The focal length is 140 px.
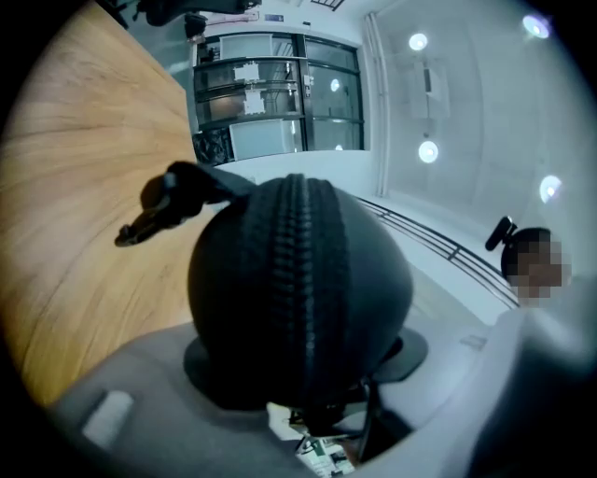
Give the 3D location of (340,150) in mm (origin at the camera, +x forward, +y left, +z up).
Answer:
(3080, -856, 2105)

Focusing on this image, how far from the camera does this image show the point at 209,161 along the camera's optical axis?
2.213 m

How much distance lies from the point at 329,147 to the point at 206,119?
9.725 ft

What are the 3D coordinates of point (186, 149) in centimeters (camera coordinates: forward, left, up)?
(45.8, 53.3, 39.0)

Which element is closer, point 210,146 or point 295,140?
point 210,146

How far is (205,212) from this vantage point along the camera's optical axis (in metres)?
0.613

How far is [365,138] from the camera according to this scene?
329.0 cm

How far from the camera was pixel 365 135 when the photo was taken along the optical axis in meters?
3.250

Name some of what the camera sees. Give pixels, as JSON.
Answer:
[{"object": "glasses case", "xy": [299, 289]}, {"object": "zipper", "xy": [299, 247]}]

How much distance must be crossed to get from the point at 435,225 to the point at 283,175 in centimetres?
334.1

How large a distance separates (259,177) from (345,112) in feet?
9.399

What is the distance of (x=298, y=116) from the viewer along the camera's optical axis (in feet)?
8.739

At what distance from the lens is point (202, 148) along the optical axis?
205.1 centimetres

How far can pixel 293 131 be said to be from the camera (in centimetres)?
286.3

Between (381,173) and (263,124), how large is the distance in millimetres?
3296

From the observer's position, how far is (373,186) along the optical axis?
12.509 ft

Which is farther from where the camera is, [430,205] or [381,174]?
[381,174]

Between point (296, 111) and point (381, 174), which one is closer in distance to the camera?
point (296, 111)
